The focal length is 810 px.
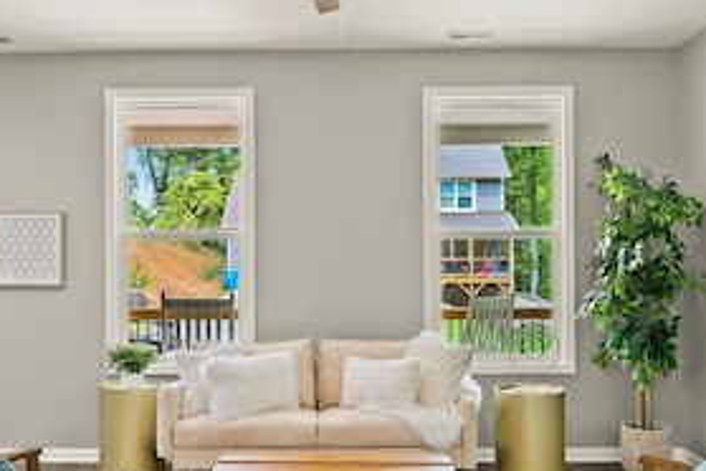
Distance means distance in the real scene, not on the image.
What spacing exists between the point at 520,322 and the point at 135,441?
2.65 m

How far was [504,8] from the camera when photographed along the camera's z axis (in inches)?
186

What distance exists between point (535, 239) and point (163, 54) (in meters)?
2.85

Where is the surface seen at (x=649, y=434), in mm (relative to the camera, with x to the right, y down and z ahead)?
(1812, 1224, 4943)

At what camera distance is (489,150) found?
563cm

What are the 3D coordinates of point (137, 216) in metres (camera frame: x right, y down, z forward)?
(-1.49, -0.12, 5.57)

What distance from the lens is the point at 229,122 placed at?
561 centimetres

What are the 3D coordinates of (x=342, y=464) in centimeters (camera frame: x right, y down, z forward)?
(-5, 103, 360)

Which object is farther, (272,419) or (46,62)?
(46,62)

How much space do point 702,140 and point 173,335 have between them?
3705 millimetres

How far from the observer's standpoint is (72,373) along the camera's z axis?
214 inches

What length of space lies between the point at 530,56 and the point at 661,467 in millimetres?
3353

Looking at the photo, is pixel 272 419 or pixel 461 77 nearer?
pixel 272 419

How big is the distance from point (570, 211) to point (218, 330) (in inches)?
99.8

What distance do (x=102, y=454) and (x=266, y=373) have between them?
1145 millimetres

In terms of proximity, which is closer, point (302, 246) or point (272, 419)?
point (272, 419)

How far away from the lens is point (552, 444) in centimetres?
468

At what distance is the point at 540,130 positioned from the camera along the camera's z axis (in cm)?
564

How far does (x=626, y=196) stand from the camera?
4.89 meters

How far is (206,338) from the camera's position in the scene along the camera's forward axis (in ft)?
18.2

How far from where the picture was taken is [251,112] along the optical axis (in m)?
5.51
